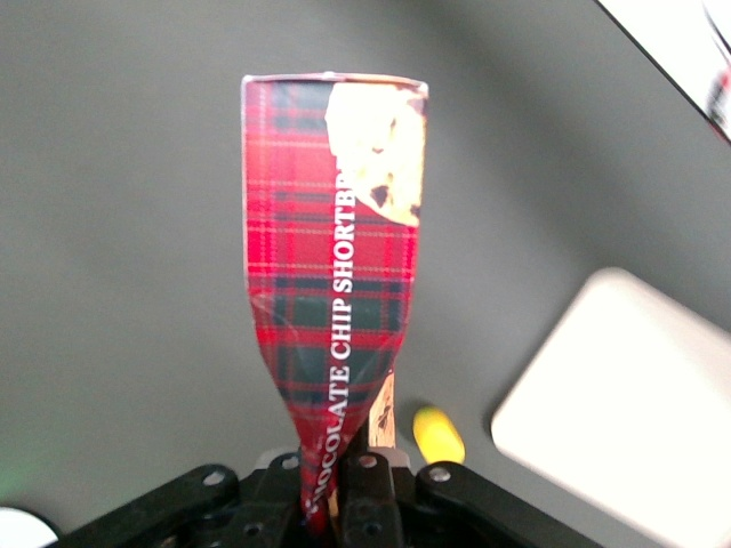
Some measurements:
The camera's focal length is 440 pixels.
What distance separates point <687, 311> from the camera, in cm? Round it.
57 cm.
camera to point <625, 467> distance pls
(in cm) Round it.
60 cm.
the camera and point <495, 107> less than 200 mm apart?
Nope.
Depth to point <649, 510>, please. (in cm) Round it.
61 cm.
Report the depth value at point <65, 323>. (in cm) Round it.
56 cm.
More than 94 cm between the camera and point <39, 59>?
Nope.
